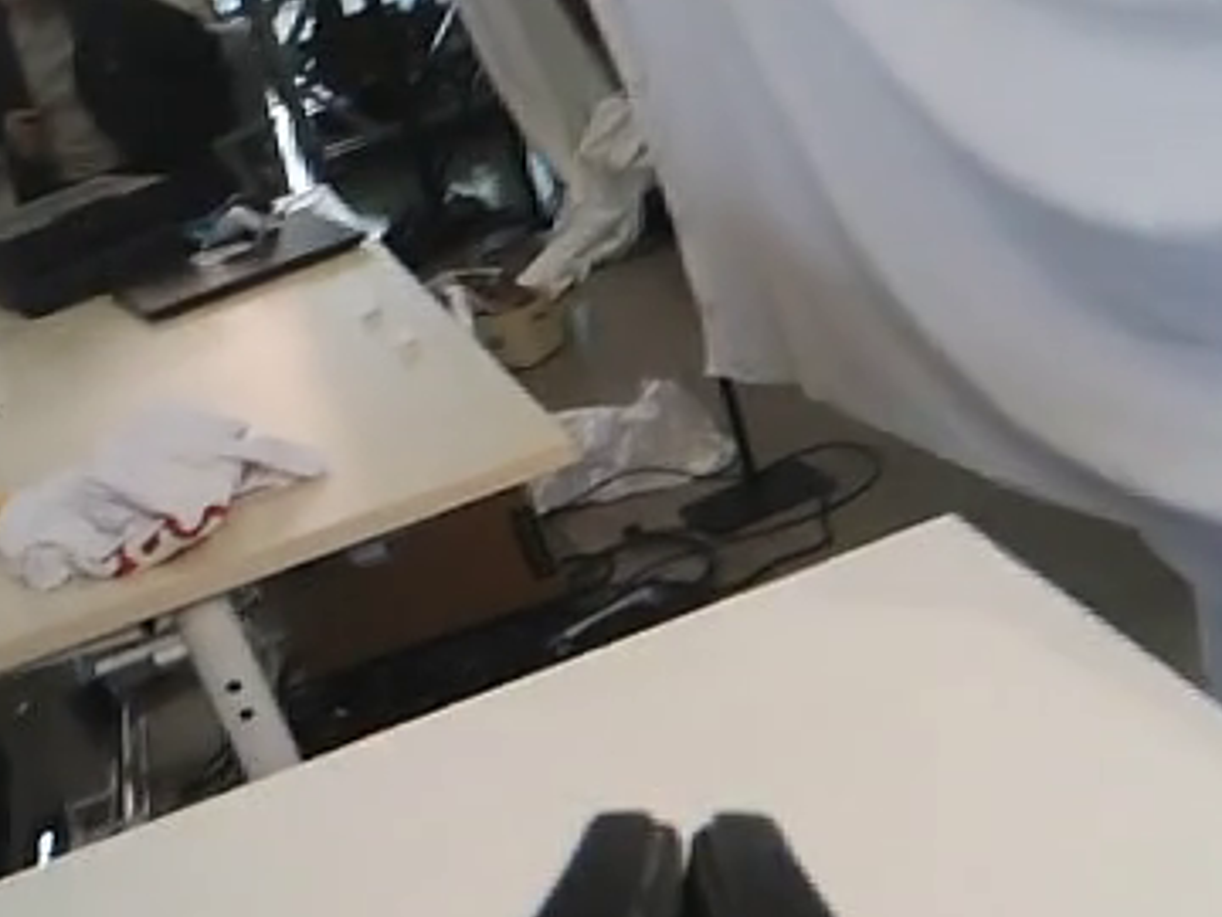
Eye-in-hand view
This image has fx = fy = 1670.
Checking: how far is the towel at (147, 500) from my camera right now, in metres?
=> 1.435 m.
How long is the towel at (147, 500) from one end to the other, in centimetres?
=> 25.5 cm.
